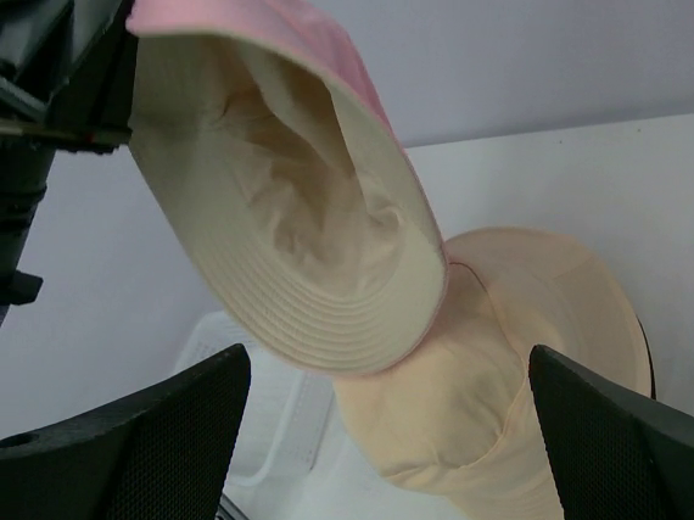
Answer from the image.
**If the arm slides the beige hat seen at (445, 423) to the left in the image, does that move it away from or toward the brim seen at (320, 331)?
[A] toward
[B] away from**
[A]

**With x increasing rightward in the image, would sorting the list [the beige hat, the brim] by ascending x leave it unchanged?
[A] no
[B] yes**
[A]

**Measuring in pixels up from the bottom edge of the photo, is the brim at a greater height than the beige hat?
[A] yes
[B] no**
[A]

